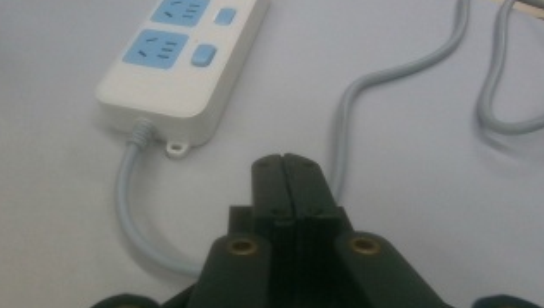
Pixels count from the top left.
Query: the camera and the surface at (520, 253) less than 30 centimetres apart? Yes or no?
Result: Yes
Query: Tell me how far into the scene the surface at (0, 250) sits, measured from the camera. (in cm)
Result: 18.9 centimetres
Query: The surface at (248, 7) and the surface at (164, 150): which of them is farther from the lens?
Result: The surface at (248, 7)
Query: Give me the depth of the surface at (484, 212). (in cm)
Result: 21.0 centimetres
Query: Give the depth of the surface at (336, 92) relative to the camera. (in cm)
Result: 25.7 centimetres
